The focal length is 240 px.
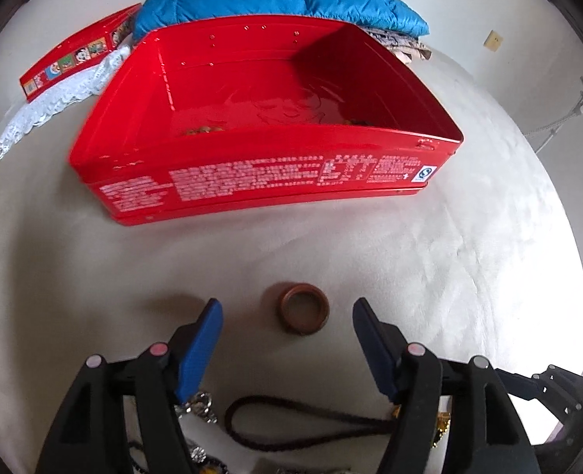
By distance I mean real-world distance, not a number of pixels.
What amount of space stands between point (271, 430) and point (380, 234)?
145 mm

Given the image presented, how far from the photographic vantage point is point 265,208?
0.518 ft

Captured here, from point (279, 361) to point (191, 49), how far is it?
1.090 ft

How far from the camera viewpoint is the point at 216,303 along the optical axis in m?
0.107

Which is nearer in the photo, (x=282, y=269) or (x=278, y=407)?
(x=278, y=407)

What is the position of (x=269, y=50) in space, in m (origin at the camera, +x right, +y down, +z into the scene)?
(-0.027, -0.239, 0.237)

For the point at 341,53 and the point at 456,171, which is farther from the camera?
the point at 341,53

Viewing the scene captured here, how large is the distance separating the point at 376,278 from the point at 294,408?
9.4 cm

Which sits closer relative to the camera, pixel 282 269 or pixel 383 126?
pixel 282 269

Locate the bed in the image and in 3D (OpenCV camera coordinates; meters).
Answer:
(462, 261), at (0.143, 0.019, 0.163)

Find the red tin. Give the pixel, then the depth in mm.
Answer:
[271, 175], 129 mm

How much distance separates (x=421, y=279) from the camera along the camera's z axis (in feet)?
0.496

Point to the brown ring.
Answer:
(304, 308)

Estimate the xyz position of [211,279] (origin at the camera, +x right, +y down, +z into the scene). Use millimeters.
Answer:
(-47, 25, 134)

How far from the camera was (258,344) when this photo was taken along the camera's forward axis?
0.122 meters

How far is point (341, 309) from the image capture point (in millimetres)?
136

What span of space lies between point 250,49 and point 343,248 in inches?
10.61

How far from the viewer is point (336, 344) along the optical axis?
12.8 centimetres

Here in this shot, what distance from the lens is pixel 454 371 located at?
0.063 metres

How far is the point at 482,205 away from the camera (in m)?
0.197
